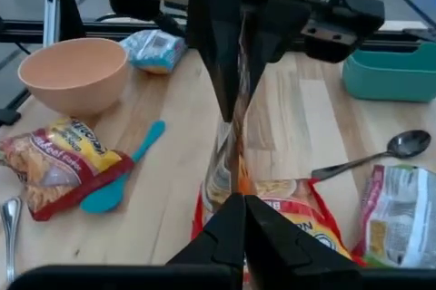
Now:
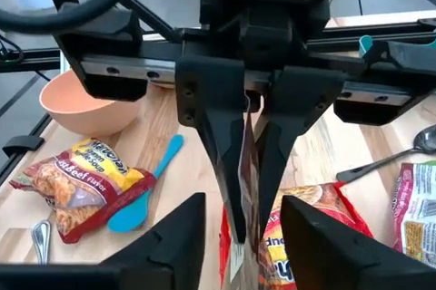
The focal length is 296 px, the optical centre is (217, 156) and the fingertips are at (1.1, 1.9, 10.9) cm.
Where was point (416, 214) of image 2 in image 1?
[382, 213]
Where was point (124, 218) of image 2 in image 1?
[99, 200]
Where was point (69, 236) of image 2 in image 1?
[39, 214]
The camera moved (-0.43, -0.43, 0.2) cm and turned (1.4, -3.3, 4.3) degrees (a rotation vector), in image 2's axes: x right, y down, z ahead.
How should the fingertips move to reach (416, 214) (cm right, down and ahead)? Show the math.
In image 1: (382, 213)
Lens distortion: small
Corrected for the turn = (382, 213) rotated by (-1.4, 3.3, -4.3) degrees = (410, 209)
Parallax in x = 410 − 416 = -6 px, too small to triangulate
Depth ≈ 27.5 cm
Right of the camera ≈ 18.7 cm
Down from the camera ≈ 5.5 cm
Offset = (right, down, depth) − fingertips = (18.7, 5.5, 27.5) − (1.1, 1.9, 10.9) = (17.6, 3.6, 16.6) cm
Between the fingers? no
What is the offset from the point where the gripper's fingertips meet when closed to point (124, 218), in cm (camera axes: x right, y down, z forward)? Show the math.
In image 1: (99, 200)
Lens distortion: small
Corrected for the turn = (99, 200) rotated by (-1.4, 3.3, -4.3) degrees = (122, 214)
Parallax in y = 214 − 218 = -4 px, too small to triangulate
Depth ≈ 33.0 cm
Right of the camera = (x − centre x) × depth ÷ focal length = (124 − 217) × 33.0 ÷ 296 = -10.4 cm
Down from the camera = (y − centre y) × depth ÷ focal length = (218 − 156) × 33.0 ÷ 296 = 6.9 cm
Offset = (right, down, depth) − fingertips = (-10.4, 6.9, 33.0) − (1.1, 1.9, 10.9) = (-11.5, 5.0, 22.1) cm
Between the fingers? no
